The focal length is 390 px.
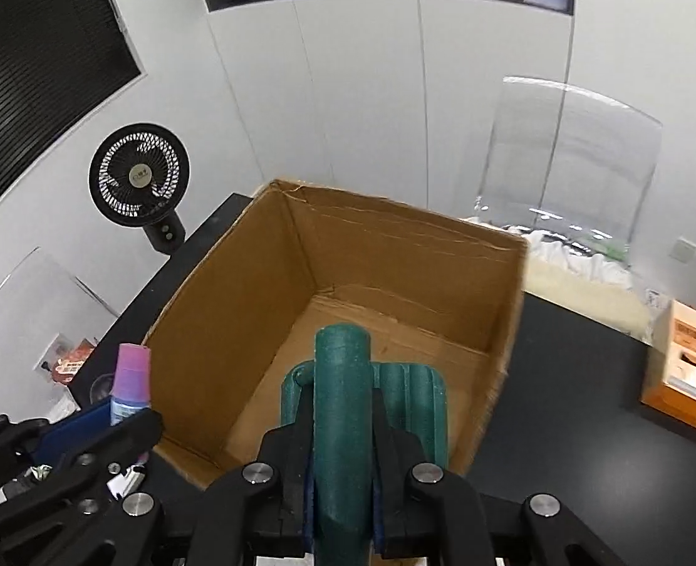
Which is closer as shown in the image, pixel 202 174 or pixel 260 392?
pixel 260 392

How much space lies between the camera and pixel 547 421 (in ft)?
1.349

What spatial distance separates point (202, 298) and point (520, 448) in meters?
0.399

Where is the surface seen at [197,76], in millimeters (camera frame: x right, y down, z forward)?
(-609, -860, 1335)

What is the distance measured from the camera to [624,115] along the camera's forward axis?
693mm

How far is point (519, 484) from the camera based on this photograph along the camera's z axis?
0.373 metres

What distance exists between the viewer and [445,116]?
3.771 feet

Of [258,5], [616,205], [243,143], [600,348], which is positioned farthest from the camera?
[243,143]

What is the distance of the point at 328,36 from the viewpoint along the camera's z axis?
1.113 m

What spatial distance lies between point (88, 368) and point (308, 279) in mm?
412

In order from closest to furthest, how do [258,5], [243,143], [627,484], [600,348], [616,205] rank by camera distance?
[627,484], [600,348], [616,205], [258,5], [243,143]

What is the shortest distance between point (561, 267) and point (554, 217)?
19.0 cm

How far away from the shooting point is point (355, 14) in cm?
100.5

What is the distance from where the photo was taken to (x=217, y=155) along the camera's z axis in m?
1.592

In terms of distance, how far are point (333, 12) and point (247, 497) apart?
134.0cm

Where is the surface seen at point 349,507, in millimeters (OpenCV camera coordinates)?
(1, 50, 76)

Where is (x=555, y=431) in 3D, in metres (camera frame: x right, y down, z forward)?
(0.260, 0.180, 0.401)

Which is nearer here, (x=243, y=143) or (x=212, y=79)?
(x=212, y=79)

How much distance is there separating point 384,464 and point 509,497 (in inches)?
15.41

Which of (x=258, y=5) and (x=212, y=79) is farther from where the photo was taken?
(x=212, y=79)

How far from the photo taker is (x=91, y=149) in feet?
3.428

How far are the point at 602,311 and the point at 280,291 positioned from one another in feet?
2.482

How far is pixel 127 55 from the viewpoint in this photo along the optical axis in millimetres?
1024
